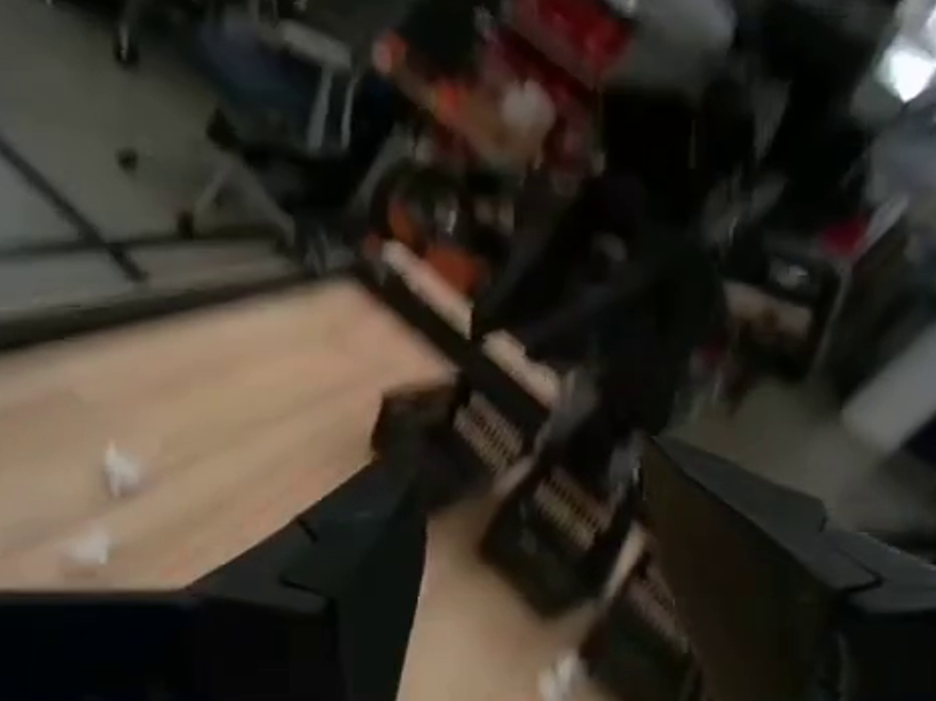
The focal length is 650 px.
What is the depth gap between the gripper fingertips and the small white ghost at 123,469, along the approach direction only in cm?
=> 25.5 centimetres
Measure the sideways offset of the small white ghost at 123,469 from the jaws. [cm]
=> left: 23.7 centimetres
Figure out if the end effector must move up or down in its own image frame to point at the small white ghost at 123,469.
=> down
